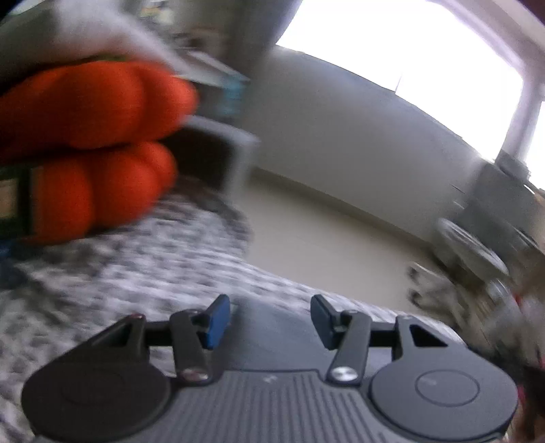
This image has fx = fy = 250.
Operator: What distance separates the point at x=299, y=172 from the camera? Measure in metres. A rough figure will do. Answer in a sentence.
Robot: The depth is 2.0 meters.
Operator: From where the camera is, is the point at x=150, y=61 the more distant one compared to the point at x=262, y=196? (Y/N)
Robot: N.
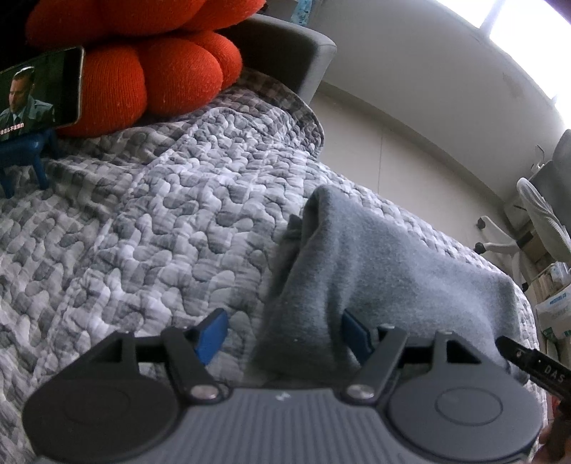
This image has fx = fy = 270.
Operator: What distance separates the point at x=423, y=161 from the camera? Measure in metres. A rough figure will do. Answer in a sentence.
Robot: The depth is 1.5 meters.
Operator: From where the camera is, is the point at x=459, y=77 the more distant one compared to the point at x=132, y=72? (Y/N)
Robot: Y.
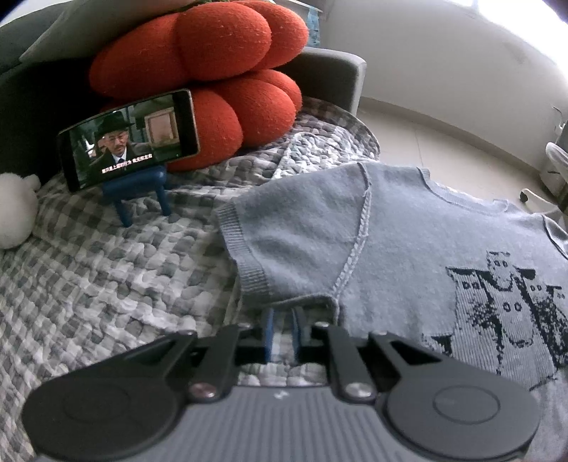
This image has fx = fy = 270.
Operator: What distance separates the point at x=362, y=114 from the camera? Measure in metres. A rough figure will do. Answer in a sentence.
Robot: The depth is 1.6 meters.
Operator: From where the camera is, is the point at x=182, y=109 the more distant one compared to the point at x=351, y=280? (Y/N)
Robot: Y.
